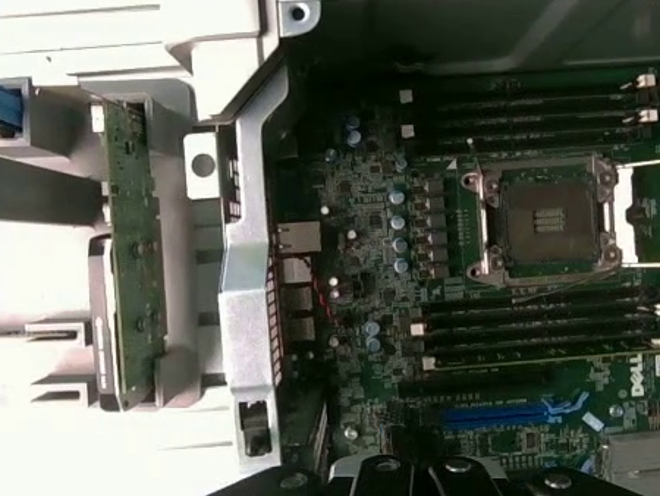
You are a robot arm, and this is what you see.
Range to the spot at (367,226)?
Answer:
35.0 centimeters
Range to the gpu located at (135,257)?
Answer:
31.9 centimeters
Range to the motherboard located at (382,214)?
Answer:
35.0 centimeters
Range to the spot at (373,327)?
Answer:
34.6 centimeters
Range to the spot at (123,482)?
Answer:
38.4 centimeters
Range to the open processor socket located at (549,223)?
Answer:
34.1 centimeters
